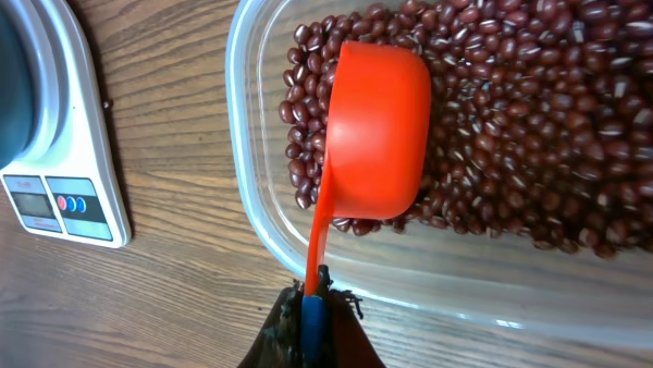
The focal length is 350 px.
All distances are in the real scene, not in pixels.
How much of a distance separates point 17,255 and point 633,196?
0.540 meters

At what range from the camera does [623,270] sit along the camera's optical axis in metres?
0.149

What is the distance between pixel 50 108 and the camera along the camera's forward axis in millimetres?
243

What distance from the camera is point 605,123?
0.366 feet

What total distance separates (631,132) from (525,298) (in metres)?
0.093

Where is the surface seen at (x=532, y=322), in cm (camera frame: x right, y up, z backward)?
(6.0, -4.1, -10.4)

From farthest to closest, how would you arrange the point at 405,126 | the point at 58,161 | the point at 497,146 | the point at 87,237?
the point at 87,237 → the point at 58,161 → the point at 497,146 → the point at 405,126

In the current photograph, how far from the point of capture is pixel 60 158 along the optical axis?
0.899 ft

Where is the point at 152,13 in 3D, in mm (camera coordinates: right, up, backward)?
(-115, 113, -229)

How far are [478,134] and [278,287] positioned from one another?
0.161 metres

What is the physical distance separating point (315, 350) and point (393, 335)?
150mm

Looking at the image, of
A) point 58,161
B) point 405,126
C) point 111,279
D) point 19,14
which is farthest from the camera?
point 111,279

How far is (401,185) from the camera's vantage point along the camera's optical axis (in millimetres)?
110

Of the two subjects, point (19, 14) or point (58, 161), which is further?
point (58, 161)

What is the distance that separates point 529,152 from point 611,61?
3.6 cm

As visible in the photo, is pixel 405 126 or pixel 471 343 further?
pixel 471 343

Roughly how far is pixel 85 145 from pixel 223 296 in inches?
5.98

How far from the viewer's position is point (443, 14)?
0.419 ft

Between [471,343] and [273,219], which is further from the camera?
[471,343]

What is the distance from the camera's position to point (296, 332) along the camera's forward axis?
0.070 m

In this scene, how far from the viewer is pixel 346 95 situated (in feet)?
0.342

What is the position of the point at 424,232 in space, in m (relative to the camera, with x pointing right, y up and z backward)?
(0.051, -0.025, -0.183)

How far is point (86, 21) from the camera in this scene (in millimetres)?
259
